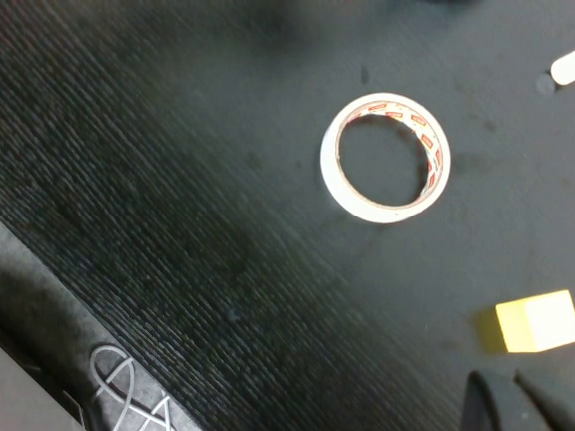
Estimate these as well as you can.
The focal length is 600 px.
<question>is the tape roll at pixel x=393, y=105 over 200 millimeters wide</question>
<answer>no</answer>
